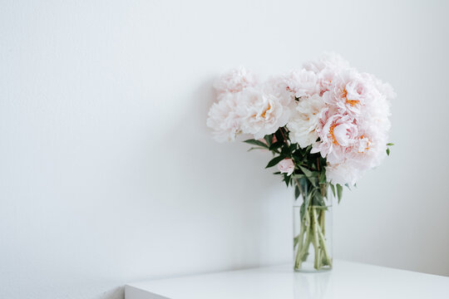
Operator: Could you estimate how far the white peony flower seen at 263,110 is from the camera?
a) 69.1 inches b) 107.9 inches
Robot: a) 69.1 inches
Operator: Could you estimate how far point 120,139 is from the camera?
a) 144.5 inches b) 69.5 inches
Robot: b) 69.5 inches
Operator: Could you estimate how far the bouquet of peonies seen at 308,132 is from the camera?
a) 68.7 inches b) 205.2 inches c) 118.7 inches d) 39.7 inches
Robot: a) 68.7 inches
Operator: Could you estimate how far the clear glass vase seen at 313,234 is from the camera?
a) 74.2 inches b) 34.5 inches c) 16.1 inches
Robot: a) 74.2 inches
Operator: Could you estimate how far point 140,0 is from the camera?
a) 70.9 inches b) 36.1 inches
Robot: a) 70.9 inches
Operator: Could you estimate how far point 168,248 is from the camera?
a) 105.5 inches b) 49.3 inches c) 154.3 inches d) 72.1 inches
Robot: d) 72.1 inches
